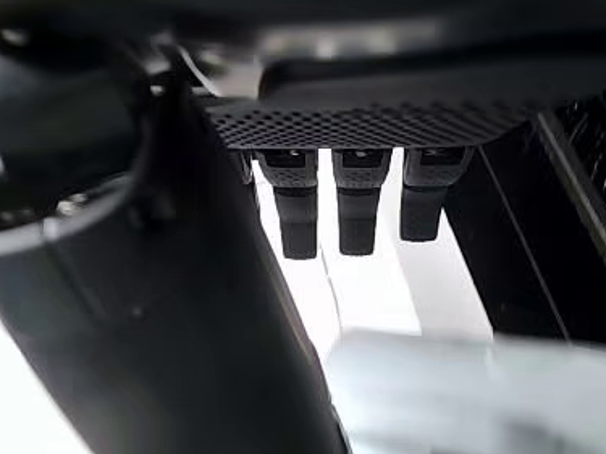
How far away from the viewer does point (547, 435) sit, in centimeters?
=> 13.6 cm
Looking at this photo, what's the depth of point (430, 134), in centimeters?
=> 7.9 cm
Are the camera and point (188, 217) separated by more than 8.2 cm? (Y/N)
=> N
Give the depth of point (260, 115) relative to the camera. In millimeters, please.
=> 75 mm
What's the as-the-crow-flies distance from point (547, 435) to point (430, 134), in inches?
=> 4.3 in
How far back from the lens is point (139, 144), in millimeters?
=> 50 mm
